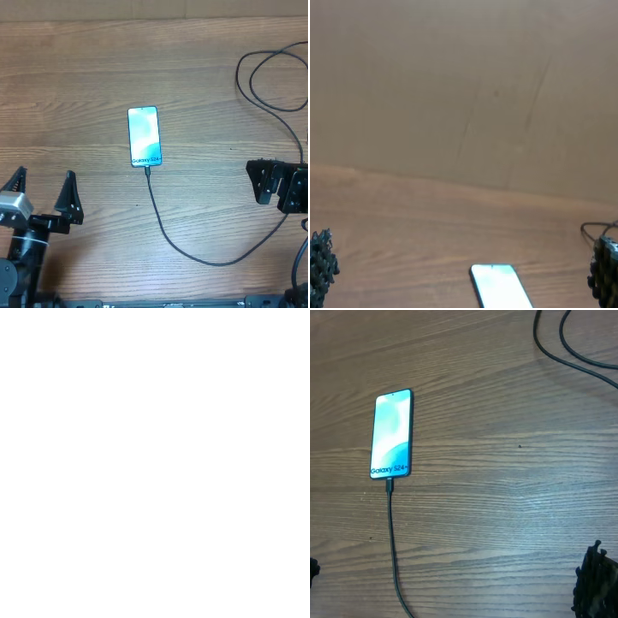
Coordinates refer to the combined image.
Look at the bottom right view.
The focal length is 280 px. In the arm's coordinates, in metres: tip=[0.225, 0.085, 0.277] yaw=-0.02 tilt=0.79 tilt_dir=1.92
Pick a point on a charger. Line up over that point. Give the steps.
Charger: pixel (390, 525)
Spot straight below the gripper: (524, 552)
Error right in the picture ≈ -0.200 m
Error up in the picture ≈ 0.039 m
Picture right, in the arm's axes = (cos(yaw), sin(yaw)) = (cos(-0.02), sin(-0.02)) = (1.000, -0.020)
Picture up, in the arm's axes = (-sin(yaw), cos(yaw)) = (0.020, 1.000)
Move = error right × picture right + error up × picture up = -0.200 × (1.000, -0.020) + 0.039 × (0.020, 1.000) = (-0.199, 0.043) m
Target = tip + move = (0.225, 0.085) + (-0.199, 0.043) = (0.026, 0.128) m
Length of the move = √((-0.199)² + 0.043²) = 0.204 m
Lined up before moving (within 0.02 m)? 0.204 ≥ 0.02, so no
